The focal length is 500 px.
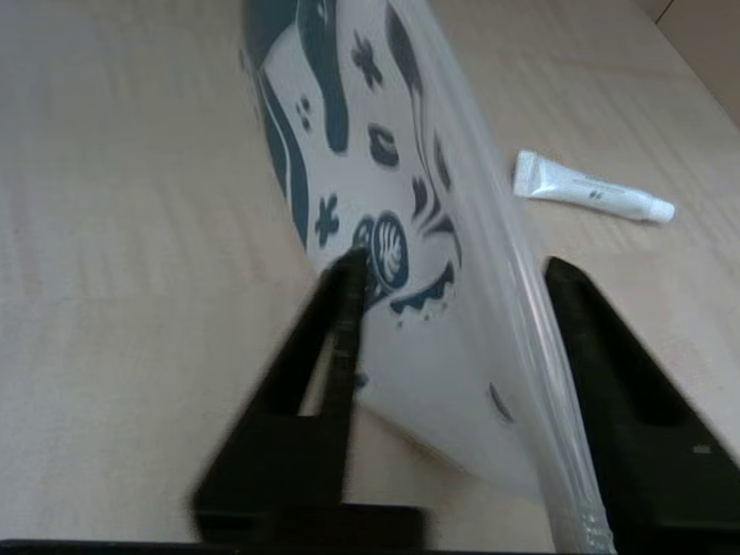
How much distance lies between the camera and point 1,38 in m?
0.177

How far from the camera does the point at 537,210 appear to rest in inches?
8.01

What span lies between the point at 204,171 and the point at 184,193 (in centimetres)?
1.1

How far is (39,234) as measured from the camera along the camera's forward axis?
0.144 meters

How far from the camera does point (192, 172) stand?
0.169 metres

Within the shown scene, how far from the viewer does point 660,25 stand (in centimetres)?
33.8

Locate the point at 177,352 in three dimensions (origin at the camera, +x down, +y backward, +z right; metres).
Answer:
(0.020, -0.136, -0.050)

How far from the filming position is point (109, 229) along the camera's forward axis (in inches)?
5.92

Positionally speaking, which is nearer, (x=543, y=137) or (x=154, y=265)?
(x=154, y=265)

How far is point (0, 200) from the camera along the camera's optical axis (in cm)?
14.7

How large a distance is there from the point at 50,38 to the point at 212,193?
8.2 centimetres

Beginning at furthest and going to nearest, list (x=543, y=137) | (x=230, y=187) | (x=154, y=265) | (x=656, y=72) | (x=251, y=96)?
(x=656, y=72)
(x=543, y=137)
(x=251, y=96)
(x=230, y=187)
(x=154, y=265)

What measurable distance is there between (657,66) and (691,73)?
0.093ft

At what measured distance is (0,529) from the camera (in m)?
0.109

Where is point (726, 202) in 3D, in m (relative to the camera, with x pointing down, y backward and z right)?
(-0.039, -0.243, 0.184)

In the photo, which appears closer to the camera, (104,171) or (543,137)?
(104,171)

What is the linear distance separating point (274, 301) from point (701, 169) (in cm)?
23.6

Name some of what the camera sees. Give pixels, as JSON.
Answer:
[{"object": "printed bag", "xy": [383, 347]}]
